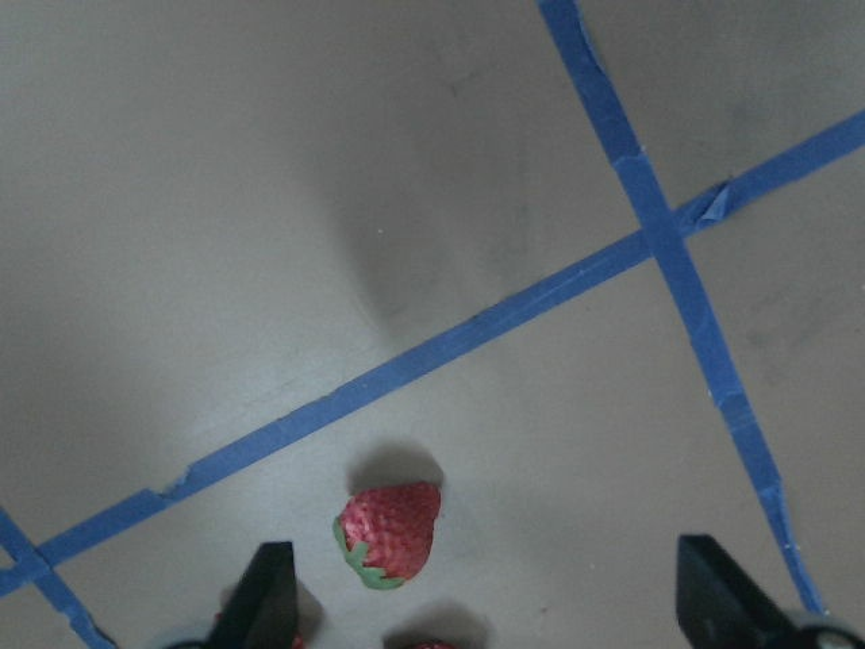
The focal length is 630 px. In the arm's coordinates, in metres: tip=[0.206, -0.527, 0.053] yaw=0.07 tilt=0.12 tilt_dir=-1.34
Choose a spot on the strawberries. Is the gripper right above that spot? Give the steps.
Strawberries: at (388, 532)
Where the gripper would land: (468, 459)
Error right in the image ≈ -0.027 m
Error up in the image ≈ -0.011 m
Image right, in the arm's axes = (cos(yaw), sin(yaw)) = (cos(0.07), sin(0.07)) = (0.998, 0.070)
Image up, in the arm's axes = (-sin(yaw), cos(yaw)) = (-0.070, 0.998)
Move = error right × image right + error up × image up = -0.027 × (0.998, 0.070) + (-0.011) × (-0.070, 0.998) = (-0.026, -0.013) m
Goal = tip + move = (0.206, -0.527) + (-0.026, -0.013) = (0.180, -0.540) m
Distance to move = √((-0.026)² + (-0.013)²) = 0.029 m
Lined up (within 0.02 m)? 0.029 ≥ 0.02, so no
